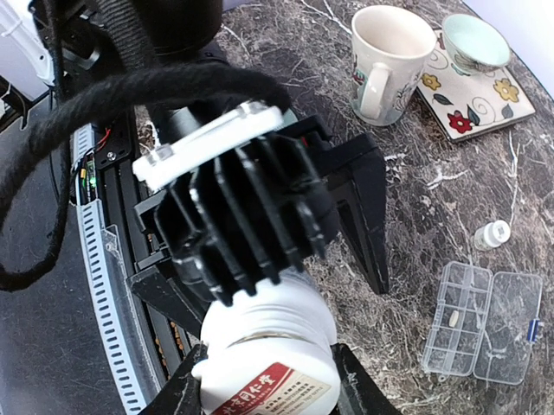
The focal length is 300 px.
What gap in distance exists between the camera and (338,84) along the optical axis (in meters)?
0.40

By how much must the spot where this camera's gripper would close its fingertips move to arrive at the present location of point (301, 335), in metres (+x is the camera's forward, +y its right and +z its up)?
(-0.018, 0.008, 0.017)

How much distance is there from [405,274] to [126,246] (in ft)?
1.15

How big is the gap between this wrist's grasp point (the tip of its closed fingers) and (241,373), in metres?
0.03

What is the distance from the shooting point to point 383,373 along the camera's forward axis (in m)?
0.28

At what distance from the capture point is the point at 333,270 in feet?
1.06

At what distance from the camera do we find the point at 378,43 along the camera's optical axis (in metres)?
0.29

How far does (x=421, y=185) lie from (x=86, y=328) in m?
0.48

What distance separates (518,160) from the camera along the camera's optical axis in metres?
0.33

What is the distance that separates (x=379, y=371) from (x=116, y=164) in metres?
0.45

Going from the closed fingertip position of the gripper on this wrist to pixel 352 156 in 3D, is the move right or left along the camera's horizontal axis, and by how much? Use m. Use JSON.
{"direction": "right", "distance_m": 0.036}

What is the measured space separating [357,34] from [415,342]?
0.34 meters

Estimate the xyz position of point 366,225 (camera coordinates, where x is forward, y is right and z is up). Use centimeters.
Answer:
(13.4, 4.6, -0.8)

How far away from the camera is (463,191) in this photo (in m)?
0.33

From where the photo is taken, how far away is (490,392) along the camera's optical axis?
24.4 centimetres

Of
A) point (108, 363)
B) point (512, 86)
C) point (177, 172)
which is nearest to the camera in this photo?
point (177, 172)

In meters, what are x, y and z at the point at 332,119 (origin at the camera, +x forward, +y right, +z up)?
(0.383, 0.086, 0.119)

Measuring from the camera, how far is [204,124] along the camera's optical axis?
0.443 feet

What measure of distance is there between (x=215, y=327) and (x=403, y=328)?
28.0 centimetres

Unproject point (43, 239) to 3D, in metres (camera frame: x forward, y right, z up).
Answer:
(0.390, -0.371, -0.052)

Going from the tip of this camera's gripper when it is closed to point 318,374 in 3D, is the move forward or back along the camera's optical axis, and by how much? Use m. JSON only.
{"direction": "back", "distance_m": 0.027}

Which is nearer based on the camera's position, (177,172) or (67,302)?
(177,172)

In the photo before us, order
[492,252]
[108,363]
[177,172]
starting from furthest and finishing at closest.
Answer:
[108,363]
[492,252]
[177,172]

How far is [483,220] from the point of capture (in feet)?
1.02

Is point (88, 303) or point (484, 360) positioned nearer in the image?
point (484, 360)

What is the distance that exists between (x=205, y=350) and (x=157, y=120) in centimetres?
12.2

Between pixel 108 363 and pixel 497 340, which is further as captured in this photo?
pixel 108 363
